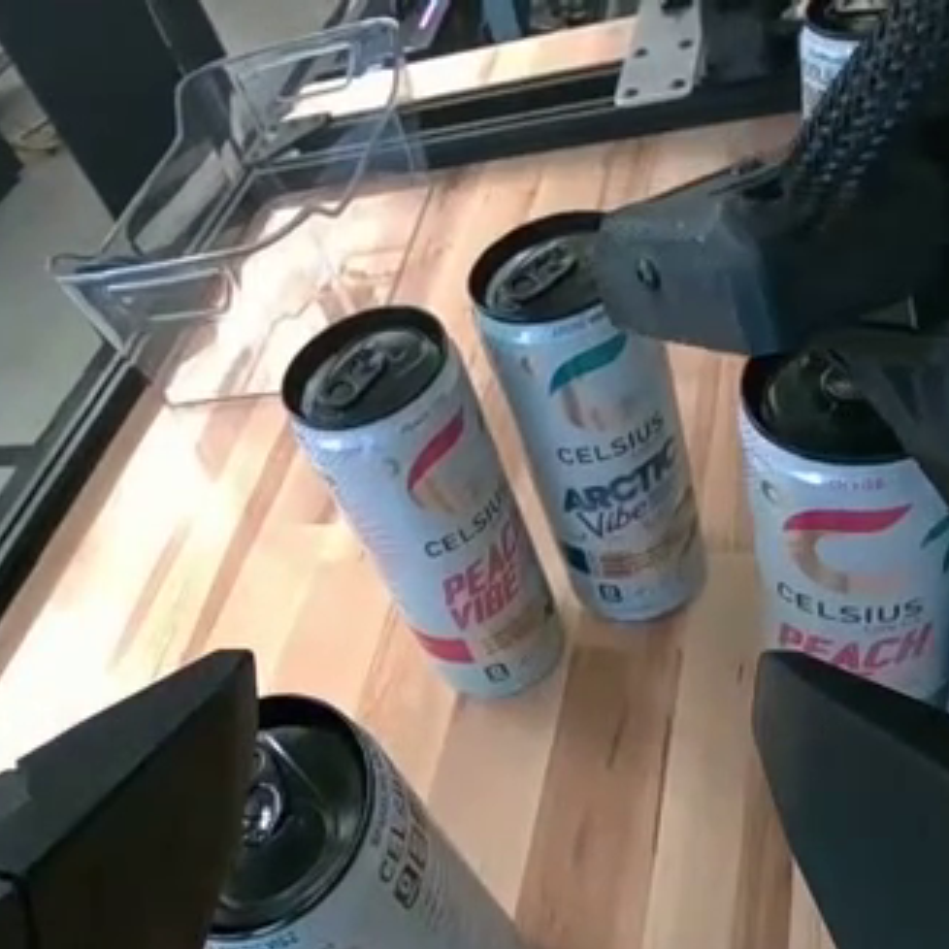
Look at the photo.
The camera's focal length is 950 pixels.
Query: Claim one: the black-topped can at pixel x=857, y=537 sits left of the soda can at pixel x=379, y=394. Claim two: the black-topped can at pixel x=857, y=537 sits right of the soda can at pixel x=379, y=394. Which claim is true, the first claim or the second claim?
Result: the second claim
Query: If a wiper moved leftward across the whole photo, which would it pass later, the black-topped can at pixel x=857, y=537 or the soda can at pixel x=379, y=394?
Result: the soda can
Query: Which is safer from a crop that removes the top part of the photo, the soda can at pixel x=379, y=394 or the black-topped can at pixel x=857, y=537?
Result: the black-topped can
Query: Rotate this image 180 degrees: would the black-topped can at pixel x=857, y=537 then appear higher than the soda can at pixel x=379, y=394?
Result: yes
